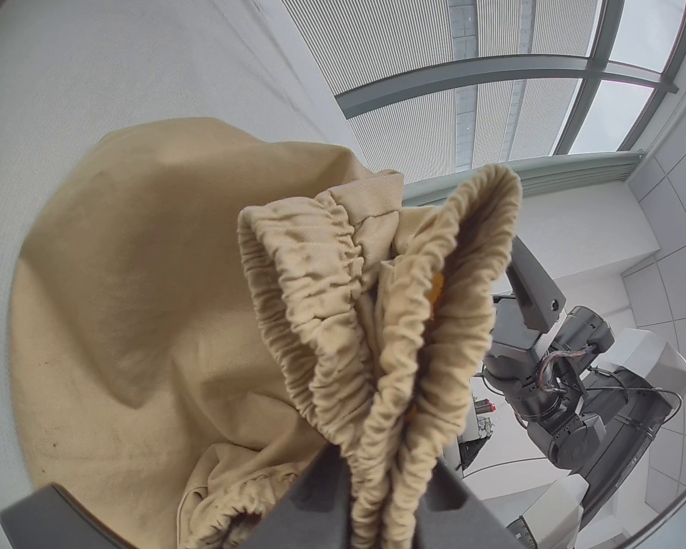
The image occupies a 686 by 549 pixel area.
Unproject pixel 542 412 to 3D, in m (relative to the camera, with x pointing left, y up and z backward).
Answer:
(-0.192, -0.132, -0.156)

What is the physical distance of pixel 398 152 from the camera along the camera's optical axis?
1409 millimetres

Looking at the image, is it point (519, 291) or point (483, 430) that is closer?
point (519, 291)

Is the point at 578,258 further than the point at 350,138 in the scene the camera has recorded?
Yes

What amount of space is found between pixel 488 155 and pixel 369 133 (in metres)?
0.893

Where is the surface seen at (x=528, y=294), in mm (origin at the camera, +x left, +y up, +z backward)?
(-103, -9, -107)

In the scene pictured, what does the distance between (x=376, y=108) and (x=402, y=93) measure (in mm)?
153

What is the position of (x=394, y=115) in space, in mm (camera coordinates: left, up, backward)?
(-263, 891, -1164)

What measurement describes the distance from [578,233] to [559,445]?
221.1 centimetres

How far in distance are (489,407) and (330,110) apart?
101.49 inches

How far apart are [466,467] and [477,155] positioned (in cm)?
268.7

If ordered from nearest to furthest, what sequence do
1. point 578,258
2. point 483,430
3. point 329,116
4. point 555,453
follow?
point 555,453
point 329,116
point 578,258
point 483,430

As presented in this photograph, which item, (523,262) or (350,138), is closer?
(523,262)

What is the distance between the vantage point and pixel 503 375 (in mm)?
163

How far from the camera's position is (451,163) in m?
1.508

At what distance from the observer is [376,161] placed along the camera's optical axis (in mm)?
1475

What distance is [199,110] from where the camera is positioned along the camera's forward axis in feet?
0.631

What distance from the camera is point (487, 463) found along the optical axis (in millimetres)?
1615

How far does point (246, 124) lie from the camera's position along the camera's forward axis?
0.265 meters

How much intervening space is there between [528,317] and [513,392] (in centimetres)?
10.4

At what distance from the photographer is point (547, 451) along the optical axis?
13.9 centimetres

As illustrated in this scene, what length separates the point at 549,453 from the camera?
0.138 meters

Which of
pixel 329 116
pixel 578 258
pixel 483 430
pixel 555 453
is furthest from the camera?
pixel 483 430
